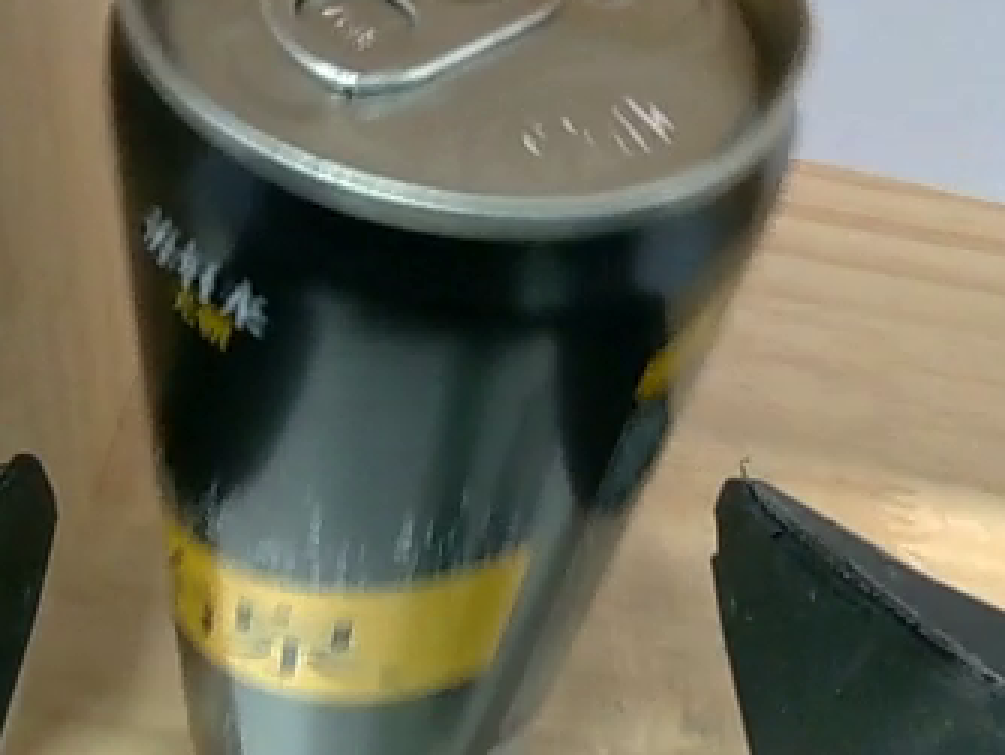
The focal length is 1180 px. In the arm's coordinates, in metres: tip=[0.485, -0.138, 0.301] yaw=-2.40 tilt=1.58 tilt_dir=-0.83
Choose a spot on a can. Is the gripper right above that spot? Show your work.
Can: at (458, 52)
Where the gripper would land: (376, 499)
Offset right in the image ≈ -0.004 m
Offset up in the image ≈ -0.011 m, ignoring height (the point only appears above the landing spot because of the viewpoint)
Image right, in the arm's axes = (cos(yaw), sin(yaw)) = (cos(-2.40), sin(-2.40)) = (-0.737, -0.675)
Image up, in the arm's axes = (-sin(yaw), cos(yaw)) = (0.675, -0.737)
Move = offset right * image right + offset up * image up = -0.004 * (-0.737, -0.675) + (-0.011) * (0.675, -0.737) = (-0.004, 0.011) m
Goal = tip + move = (0.485, -0.138) + (-0.004, 0.011) = (0.481, -0.127) m
Length of the move = sqrt((-0.004)^2 + 0.011^2) = 0.012 m
Lined up (within 0.02 m)? 0.012 < 0.02, so yes
